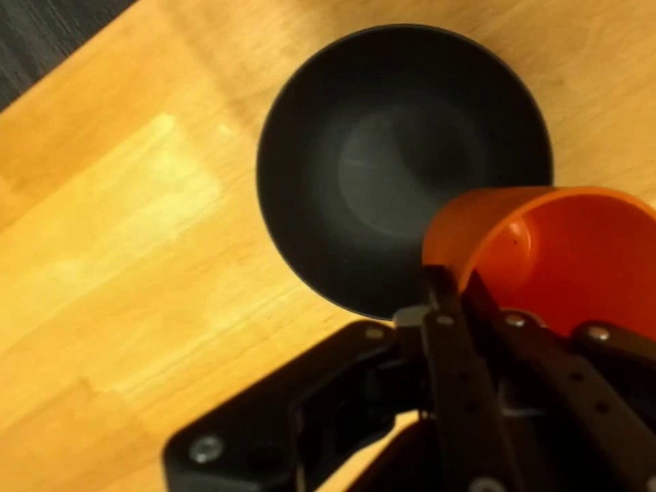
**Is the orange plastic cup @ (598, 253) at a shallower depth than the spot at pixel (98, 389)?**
Yes

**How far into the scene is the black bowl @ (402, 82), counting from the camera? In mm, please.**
322 mm

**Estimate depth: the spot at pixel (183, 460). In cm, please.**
8.2 cm

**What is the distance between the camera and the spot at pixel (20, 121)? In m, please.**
0.404 m

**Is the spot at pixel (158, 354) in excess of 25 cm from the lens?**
Yes

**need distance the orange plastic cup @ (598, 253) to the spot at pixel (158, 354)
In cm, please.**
36.8 cm

